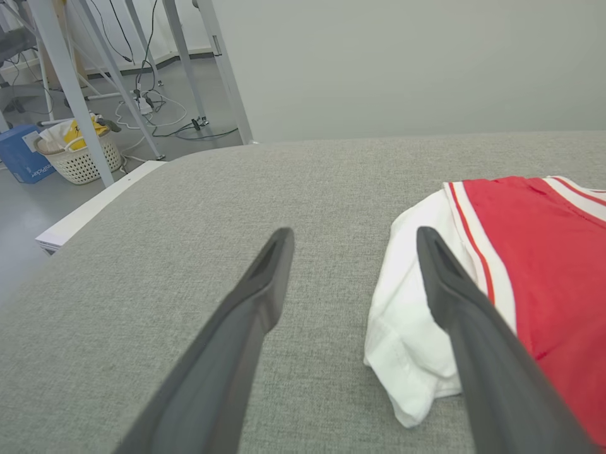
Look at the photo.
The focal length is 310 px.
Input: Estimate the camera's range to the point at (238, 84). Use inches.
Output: 24.5
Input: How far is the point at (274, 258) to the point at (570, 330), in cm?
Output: 15.2
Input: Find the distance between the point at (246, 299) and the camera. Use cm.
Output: 7.6
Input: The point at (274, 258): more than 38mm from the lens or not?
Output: yep
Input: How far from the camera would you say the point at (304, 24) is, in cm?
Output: 51.2
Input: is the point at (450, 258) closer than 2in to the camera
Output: nope
